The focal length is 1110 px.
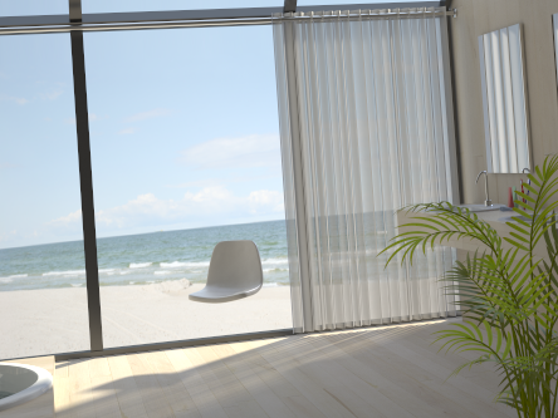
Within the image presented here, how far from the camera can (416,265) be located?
7345 millimetres

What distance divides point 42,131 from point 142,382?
11401 millimetres

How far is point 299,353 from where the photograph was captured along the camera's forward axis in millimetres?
6683

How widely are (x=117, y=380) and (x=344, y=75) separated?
246 centimetres

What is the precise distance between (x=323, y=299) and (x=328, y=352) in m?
0.70

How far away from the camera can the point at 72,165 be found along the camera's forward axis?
17139 mm

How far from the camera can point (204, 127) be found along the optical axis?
57.1 ft

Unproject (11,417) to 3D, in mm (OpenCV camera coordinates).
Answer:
(-1158, 902, 4992)

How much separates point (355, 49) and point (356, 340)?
74.5 inches

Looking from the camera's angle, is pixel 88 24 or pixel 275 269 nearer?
pixel 88 24

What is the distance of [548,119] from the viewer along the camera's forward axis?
609 cm

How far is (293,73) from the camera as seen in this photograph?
7169mm

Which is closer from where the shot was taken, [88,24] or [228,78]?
[88,24]

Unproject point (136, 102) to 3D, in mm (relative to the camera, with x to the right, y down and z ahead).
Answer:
(-2202, -1659, 17281)

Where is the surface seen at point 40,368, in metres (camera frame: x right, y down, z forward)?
(-1.24, 0.83, 5.96)

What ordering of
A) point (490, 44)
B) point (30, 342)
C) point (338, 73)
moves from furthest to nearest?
point (30, 342)
point (338, 73)
point (490, 44)

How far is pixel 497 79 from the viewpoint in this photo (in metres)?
6.70

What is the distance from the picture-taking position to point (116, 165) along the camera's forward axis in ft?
56.7

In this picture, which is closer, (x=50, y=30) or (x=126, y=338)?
(x=50, y=30)

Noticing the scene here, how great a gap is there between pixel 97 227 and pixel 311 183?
34.4 ft

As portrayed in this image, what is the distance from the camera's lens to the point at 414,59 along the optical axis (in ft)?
24.1

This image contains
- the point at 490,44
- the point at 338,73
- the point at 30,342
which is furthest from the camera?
the point at 30,342

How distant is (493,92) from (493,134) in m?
0.27
